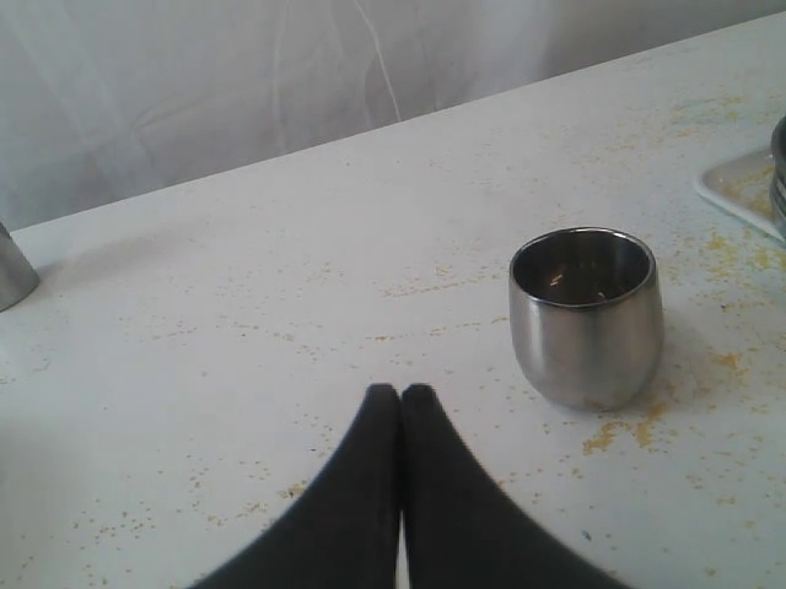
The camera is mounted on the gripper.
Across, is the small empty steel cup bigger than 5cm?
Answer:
Yes
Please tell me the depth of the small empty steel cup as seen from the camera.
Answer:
27.2cm
